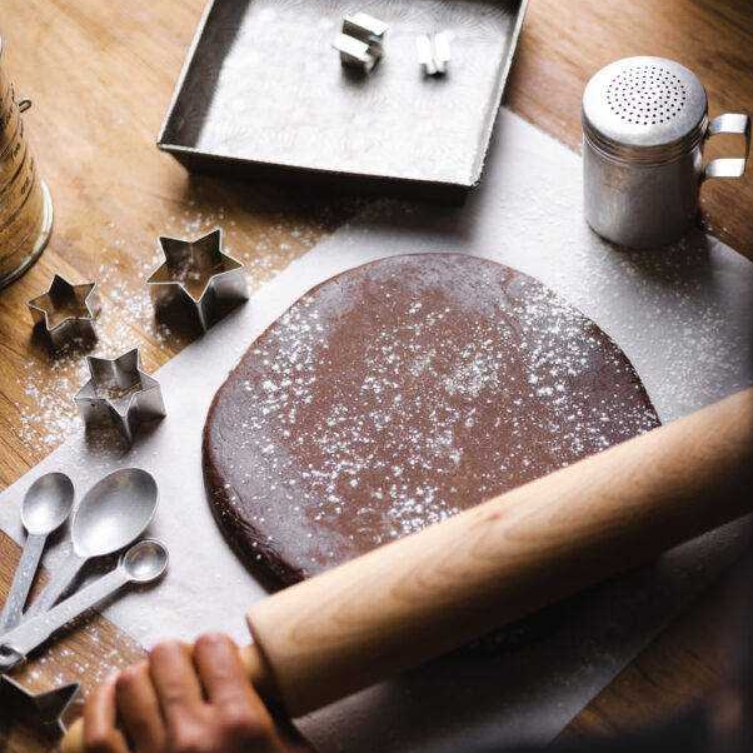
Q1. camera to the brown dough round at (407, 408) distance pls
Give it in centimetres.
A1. 92.0

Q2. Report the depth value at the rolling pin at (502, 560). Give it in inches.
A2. 32.1

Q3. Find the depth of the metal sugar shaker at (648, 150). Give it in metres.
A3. 0.920

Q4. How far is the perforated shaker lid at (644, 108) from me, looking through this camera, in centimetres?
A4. 92.3

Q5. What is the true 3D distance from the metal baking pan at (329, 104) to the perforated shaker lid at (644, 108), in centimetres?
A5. 21.7

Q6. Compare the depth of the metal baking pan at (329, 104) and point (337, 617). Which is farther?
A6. metal baking pan at (329, 104)

